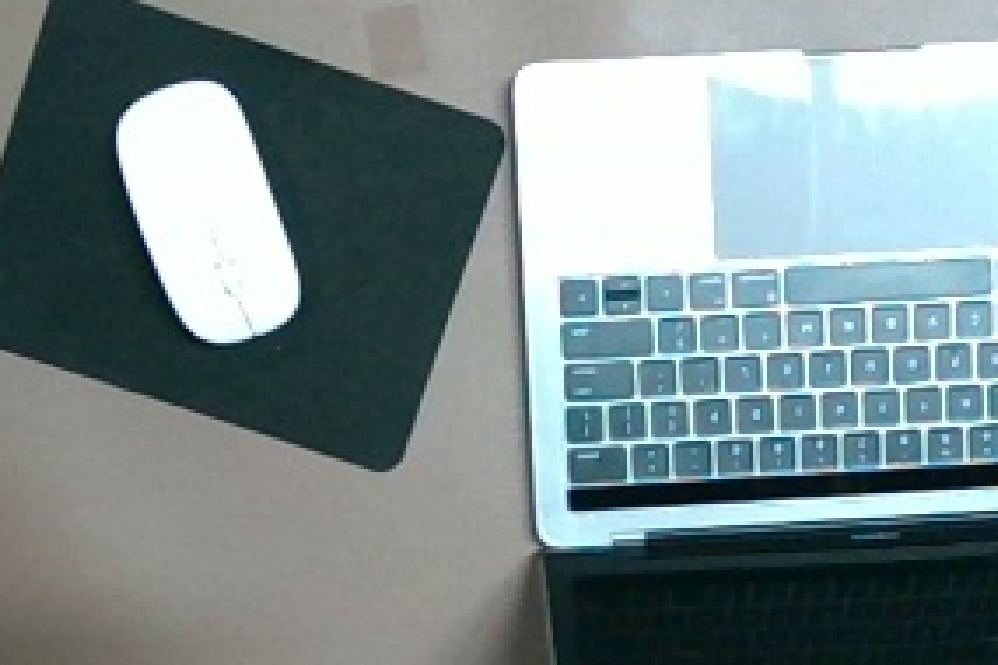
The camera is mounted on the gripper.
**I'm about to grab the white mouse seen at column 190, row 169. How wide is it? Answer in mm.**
Around 56 millimetres

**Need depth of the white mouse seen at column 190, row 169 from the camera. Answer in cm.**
Around 57.2 centimetres

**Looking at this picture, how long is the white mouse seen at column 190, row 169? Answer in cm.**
Around 10.9 centimetres

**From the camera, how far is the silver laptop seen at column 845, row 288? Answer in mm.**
Around 597 millimetres

